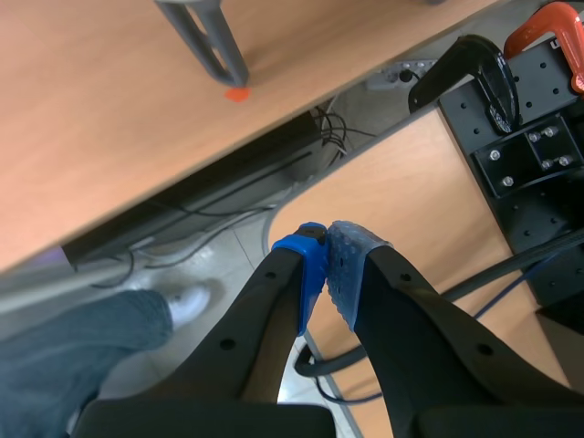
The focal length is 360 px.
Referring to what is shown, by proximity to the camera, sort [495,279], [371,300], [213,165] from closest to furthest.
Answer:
1. [371,300]
2. [495,279]
3. [213,165]

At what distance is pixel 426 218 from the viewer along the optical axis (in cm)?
38.7

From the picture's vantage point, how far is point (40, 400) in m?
0.72

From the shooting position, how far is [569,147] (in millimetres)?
318

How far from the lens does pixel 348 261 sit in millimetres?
114

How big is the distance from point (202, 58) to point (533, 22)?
0.36 meters

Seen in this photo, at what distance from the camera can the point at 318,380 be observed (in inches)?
16.29

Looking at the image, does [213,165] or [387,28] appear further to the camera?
[213,165]

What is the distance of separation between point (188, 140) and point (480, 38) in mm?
322

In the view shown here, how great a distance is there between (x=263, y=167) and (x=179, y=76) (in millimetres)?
208

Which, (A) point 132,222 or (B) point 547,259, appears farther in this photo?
(A) point 132,222

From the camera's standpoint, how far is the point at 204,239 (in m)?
1.17

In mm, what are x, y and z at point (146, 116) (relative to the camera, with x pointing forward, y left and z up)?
(413, 172, 128)

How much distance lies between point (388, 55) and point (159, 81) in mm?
261

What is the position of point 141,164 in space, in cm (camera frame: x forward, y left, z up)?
(41.8, 17.9, 7.2)

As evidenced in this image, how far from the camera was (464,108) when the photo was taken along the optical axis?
0.37 m

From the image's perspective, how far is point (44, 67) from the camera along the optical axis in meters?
0.42

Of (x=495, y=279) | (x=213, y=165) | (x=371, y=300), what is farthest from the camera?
(x=213, y=165)

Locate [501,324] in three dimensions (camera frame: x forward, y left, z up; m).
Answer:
(0.388, -0.225, -0.107)

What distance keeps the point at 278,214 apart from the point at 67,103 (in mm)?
283

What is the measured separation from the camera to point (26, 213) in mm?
426

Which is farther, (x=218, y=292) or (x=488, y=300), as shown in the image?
(x=218, y=292)

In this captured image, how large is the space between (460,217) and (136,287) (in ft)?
3.55
